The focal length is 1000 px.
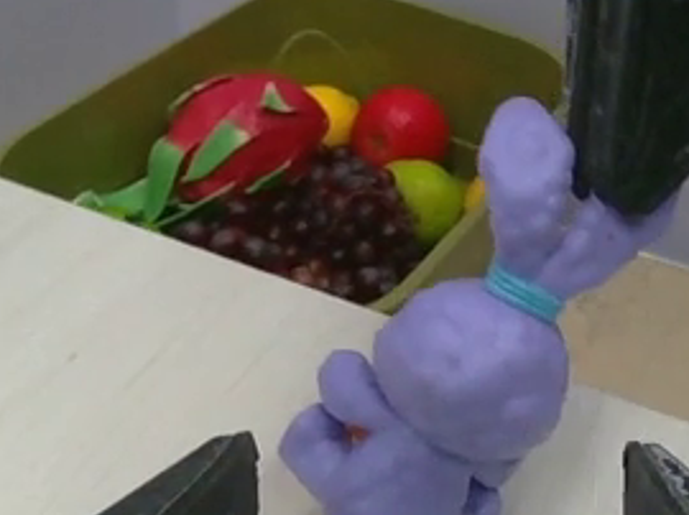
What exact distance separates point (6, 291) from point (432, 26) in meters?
0.592

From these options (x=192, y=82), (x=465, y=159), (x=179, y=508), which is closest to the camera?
(x=179, y=508)

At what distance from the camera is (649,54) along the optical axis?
0.533 ft

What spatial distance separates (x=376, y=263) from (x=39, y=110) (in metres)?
0.339

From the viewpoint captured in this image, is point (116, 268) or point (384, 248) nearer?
point (116, 268)

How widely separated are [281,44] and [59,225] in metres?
0.583

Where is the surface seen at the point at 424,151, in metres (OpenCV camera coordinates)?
(0.066, -0.085, 0.804)

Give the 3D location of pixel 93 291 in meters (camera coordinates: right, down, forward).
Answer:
(-0.063, 0.009, 0.265)

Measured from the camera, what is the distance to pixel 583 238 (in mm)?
170

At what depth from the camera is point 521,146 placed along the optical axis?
0.168m

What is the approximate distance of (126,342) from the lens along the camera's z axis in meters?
0.251

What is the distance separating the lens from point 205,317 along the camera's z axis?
0.258 m

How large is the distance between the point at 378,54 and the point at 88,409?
649 mm

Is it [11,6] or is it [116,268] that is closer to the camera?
[116,268]

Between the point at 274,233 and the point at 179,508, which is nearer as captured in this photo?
the point at 179,508

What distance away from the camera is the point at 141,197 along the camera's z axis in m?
0.726

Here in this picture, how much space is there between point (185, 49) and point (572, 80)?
2.023 feet

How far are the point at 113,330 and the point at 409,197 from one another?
1.668 feet

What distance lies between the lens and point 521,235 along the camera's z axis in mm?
168

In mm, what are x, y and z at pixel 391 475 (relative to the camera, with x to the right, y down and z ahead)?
(9, 39, 179)

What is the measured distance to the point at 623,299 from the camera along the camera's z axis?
79.3 cm

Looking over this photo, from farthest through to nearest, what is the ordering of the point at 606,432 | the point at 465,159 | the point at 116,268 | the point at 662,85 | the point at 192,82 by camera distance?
the point at 465,159, the point at 192,82, the point at 116,268, the point at 606,432, the point at 662,85

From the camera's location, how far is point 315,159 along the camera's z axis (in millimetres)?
761
